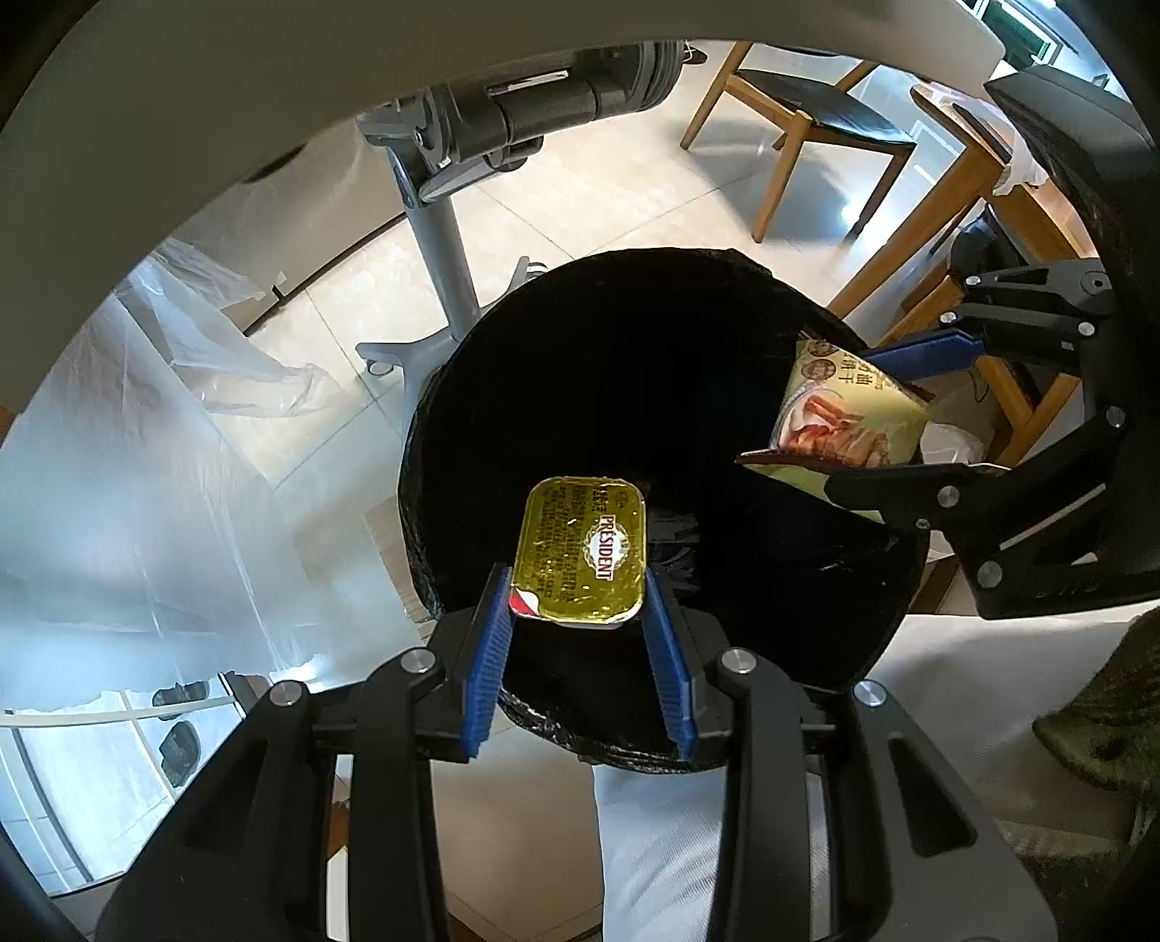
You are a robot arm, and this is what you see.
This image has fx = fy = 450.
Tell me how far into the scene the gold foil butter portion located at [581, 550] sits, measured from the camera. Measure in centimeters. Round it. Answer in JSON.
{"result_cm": 12}
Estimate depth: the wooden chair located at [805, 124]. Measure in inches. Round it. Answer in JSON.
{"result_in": 26}
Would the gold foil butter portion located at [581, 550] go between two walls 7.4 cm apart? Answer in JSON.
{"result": true}
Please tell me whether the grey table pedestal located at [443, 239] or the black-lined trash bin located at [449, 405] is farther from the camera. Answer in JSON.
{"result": "grey table pedestal"}
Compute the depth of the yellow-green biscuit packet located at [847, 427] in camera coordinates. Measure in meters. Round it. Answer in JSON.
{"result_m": 0.12}
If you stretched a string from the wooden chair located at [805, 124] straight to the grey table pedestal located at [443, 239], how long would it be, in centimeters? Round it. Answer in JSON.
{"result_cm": 86}
